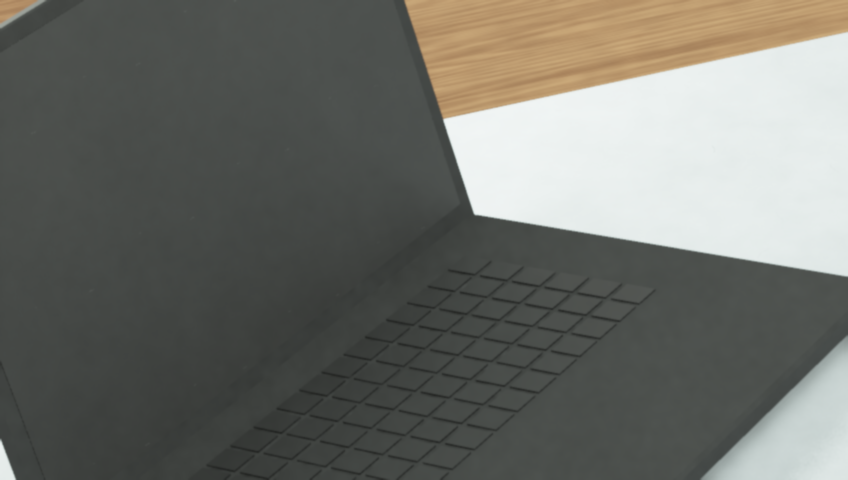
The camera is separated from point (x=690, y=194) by 1.91 m.
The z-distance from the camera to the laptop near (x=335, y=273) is 1.80 m.
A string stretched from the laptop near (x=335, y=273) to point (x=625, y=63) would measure 2.62 m.
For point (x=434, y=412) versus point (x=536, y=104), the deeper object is point (x=536, y=104).
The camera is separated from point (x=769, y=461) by 1.65 m.
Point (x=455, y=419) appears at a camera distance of 1.69 m.
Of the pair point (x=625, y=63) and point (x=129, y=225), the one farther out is point (x=625, y=63).
